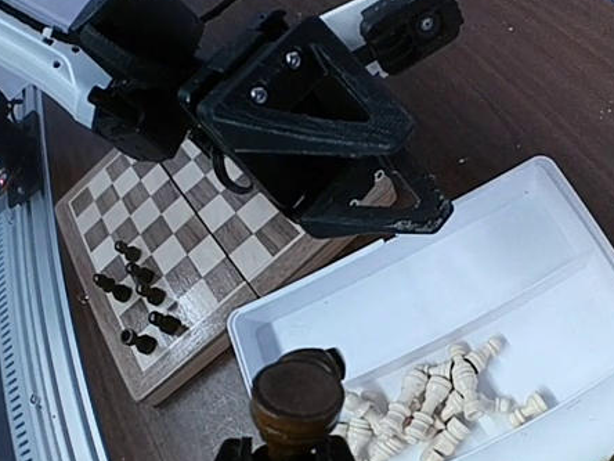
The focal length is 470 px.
Prompt: camera to the spot at column 541, row 53 distance pls
Response: 41.2 cm

Prompt: Length of the straight line joining the spot at column 415, row 339 and the spot at column 219, row 227?
Response: 19.6 cm

Prompt: Measure the straight-line distance from the spot at column 35, row 420 to the spot at column 314, row 326.
Response: 32.1 cm

Prompt: please estimate depth for the spot at column 94, row 147
Response: 57.9 cm

Prompt: the spot at column 219, row 227 or the spot at column 412, row 440 nearer to camera
Response: the spot at column 412, row 440

